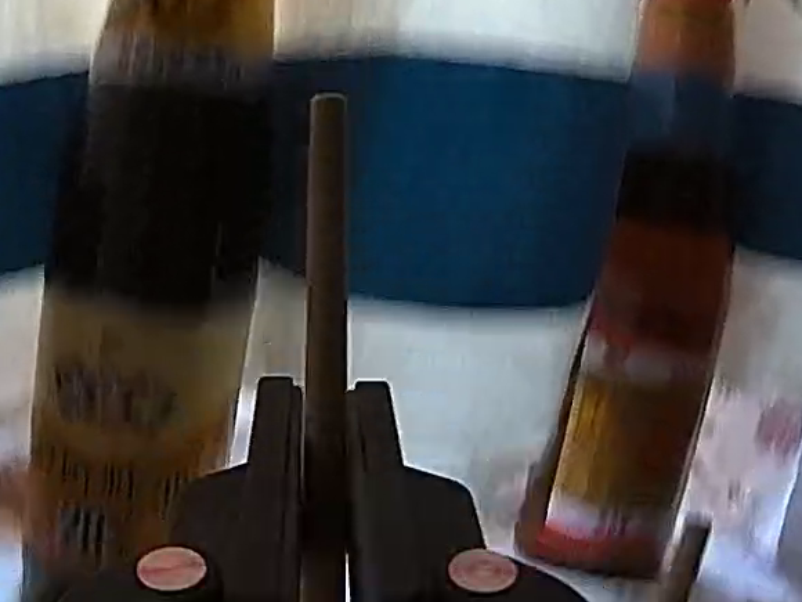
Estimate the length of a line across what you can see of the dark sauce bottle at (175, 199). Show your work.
Physical span ≈ 5.7 cm
Edge pixels: (60, 183), (268, 213)
Span in pixels = √((268 − 60)² + (213 − 183)²) = 210 px
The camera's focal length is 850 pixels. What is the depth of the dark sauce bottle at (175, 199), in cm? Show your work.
Distance from the camera = focal length × physical span ÷ span in pixels = 850 × 5.7 ÷ 210 = 23.1 cm
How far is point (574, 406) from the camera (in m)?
0.291
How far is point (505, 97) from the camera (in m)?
0.200
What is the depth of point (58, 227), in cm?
22.5
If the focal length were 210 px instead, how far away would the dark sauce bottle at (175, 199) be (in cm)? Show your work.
Distance from the camera = focal length × physical span ÷ span in pixels = 210 × 5.7 ÷ 210 = 5.7 cm
